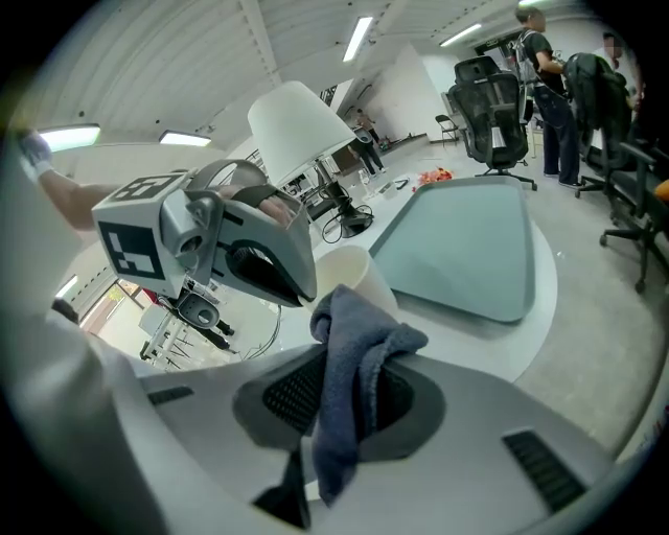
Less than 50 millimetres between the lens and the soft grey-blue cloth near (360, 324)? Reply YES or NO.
NO
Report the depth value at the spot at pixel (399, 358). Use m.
0.073 metres
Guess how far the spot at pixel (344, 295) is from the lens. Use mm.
112 millimetres
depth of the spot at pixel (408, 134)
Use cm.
356.7 centimetres
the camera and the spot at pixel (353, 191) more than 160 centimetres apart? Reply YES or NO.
YES
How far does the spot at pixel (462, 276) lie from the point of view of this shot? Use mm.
163 millimetres
